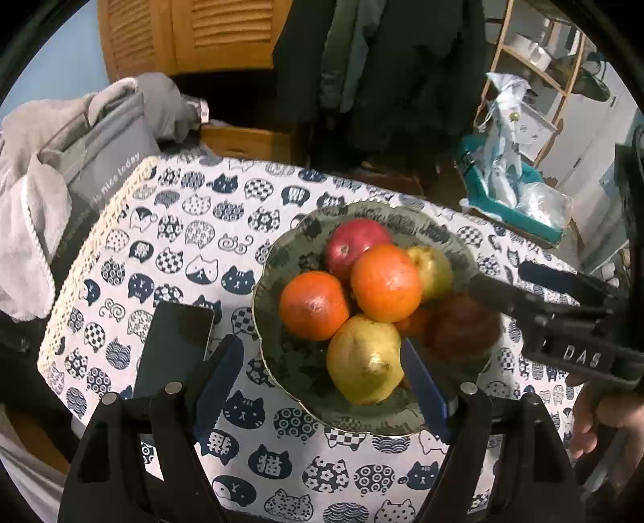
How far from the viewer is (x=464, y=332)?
0.576 ft

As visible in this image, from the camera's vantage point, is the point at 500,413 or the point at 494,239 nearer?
the point at 500,413

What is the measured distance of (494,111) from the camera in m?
0.334

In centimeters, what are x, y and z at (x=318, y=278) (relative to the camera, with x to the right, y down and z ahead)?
(-0.2, 0.6, 22.5)

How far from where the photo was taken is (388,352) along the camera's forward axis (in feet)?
0.610

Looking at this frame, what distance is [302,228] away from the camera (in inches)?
11.73

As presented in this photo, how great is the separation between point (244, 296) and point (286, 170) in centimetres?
18.9

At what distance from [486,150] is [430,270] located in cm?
48.3

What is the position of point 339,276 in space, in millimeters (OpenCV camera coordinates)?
(19, 5, 240)

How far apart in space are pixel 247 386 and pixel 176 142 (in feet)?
2.245

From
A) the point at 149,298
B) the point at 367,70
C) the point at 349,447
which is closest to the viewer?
the point at 349,447

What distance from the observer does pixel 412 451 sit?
188mm

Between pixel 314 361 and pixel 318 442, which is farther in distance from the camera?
pixel 314 361

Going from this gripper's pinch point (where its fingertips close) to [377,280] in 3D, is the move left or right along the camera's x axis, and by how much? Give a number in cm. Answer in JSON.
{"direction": "right", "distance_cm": 4.1}

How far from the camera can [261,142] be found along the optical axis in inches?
26.44

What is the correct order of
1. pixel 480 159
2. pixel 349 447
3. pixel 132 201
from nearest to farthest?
pixel 349 447
pixel 132 201
pixel 480 159

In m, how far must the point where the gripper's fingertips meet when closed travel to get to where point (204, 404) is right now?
0.074

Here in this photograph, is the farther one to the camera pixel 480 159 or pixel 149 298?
pixel 480 159

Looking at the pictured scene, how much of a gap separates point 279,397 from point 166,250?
0.738ft

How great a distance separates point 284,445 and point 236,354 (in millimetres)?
150

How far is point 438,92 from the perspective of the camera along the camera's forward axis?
0.412 metres

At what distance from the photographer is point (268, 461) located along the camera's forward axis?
0.173m

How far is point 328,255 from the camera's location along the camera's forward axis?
0.250 m

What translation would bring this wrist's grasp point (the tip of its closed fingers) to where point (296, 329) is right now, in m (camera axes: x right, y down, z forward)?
(-0.022, 0.017, 0.087)

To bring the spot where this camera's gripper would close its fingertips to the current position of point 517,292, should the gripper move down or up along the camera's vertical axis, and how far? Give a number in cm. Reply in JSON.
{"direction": "up", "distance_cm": 2.3}

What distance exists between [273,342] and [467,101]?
60.7cm

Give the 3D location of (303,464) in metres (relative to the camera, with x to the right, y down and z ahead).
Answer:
(-0.015, 0.178, 0.177)
